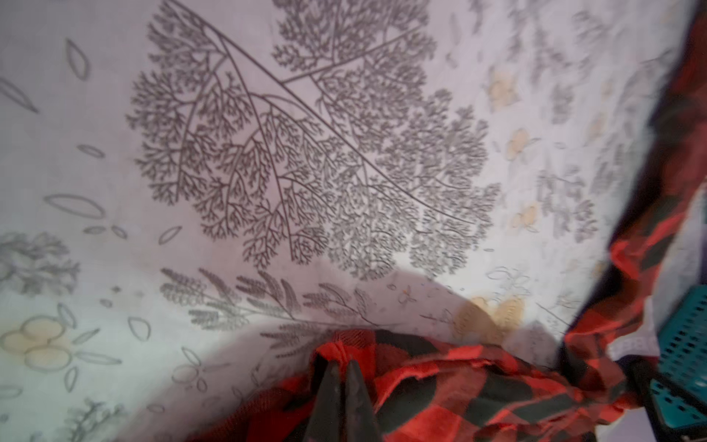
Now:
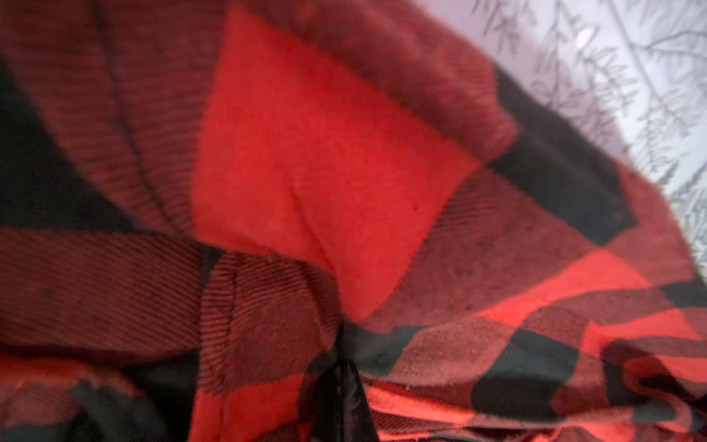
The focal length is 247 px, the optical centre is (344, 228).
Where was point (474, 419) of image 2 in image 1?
out of view
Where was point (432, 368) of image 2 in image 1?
out of view
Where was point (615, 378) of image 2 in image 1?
out of view
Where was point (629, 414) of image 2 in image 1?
out of view
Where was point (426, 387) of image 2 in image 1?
out of view
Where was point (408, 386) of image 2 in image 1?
out of view
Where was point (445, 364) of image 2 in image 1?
out of view
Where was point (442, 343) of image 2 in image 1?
out of view
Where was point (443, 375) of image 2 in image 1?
out of view
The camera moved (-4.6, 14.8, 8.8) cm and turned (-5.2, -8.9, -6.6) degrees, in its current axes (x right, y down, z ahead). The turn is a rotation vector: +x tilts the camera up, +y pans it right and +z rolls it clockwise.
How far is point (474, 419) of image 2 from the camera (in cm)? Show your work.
Same point in image 1: out of view, so can't triangulate
Depth by eye ~ 10.3 cm
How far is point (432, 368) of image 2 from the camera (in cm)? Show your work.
Same point in image 1: out of view, so can't triangulate
Depth by eye ~ 9.5 cm
